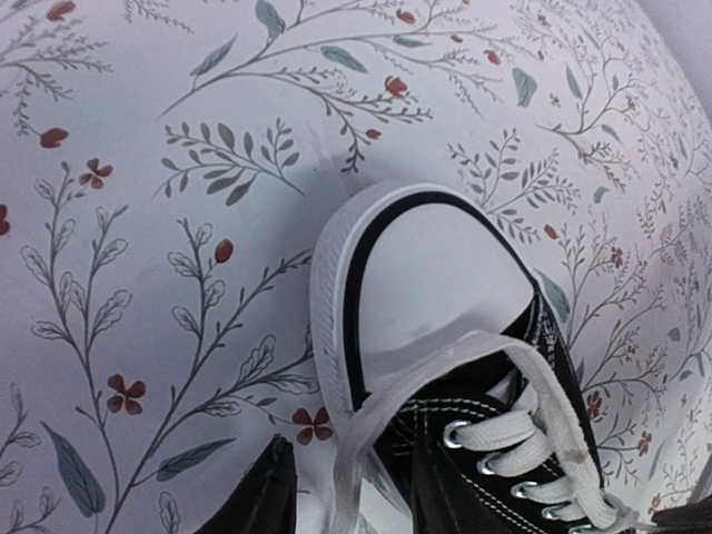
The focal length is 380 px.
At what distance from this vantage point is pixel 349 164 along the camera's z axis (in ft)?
0.464

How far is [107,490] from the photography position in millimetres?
91

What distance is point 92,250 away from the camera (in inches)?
4.15

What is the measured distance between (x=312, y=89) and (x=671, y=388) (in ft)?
0.963

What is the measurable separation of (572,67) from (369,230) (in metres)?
0.236

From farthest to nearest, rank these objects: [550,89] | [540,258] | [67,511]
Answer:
[550,89], [540,258], [67,511]

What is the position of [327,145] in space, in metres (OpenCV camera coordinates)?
(-0.010, -0.045, 0.140)

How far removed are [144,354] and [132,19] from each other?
14.0 cm

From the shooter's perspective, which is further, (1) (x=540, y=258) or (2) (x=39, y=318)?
(1) (x=540, y=258)

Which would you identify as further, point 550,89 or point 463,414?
point 550,89

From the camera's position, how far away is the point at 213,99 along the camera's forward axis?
0.129m

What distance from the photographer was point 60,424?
90mm

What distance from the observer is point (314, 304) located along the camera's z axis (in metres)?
0.111

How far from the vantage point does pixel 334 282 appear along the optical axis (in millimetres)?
97

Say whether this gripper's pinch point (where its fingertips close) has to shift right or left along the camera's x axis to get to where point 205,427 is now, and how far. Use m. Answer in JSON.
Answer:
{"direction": "left", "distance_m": 0.047}

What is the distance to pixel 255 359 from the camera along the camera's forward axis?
0.383 ft

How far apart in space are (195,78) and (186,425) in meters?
0.126

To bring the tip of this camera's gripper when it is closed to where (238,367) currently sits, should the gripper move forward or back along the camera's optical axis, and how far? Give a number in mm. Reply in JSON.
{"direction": "forward", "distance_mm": 21}

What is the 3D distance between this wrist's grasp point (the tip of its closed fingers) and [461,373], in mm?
36

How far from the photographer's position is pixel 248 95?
134mm

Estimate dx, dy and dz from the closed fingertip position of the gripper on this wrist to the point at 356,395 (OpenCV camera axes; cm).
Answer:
(0.0, -1.7, 0.0)

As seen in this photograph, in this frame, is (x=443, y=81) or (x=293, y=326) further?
(x=443, y=81)

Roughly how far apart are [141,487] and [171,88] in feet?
0.469

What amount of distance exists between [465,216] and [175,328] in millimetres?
96

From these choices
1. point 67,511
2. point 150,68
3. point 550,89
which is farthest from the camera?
point 550,89

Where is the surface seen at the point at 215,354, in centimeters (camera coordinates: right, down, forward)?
(-4.4, 2.9, 11.3)

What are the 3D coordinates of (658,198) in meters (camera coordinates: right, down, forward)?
(0.235, -0.049, 0.225)
